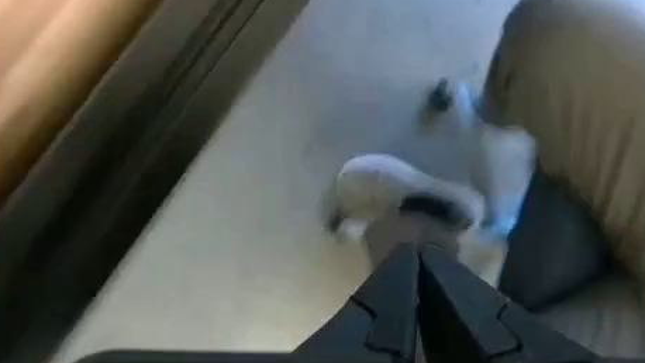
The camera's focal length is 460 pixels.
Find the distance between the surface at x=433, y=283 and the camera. 0.082 metres
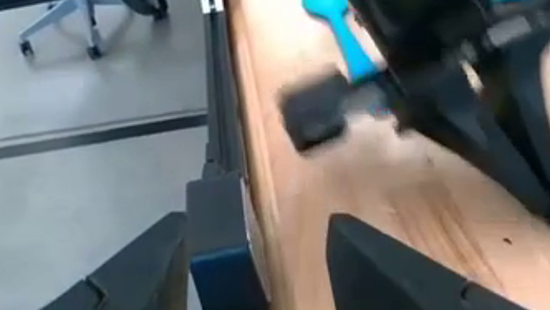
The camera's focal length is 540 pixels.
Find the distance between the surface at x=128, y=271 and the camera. 0.075 metres
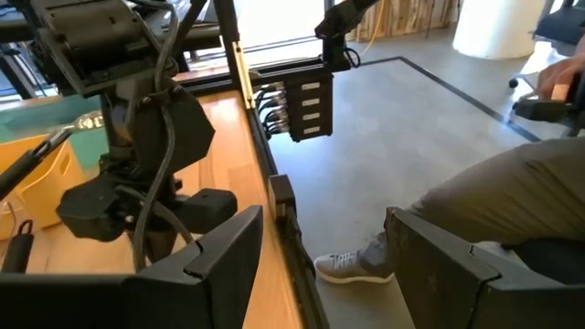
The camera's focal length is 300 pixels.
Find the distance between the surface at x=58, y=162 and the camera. 0.418 metres
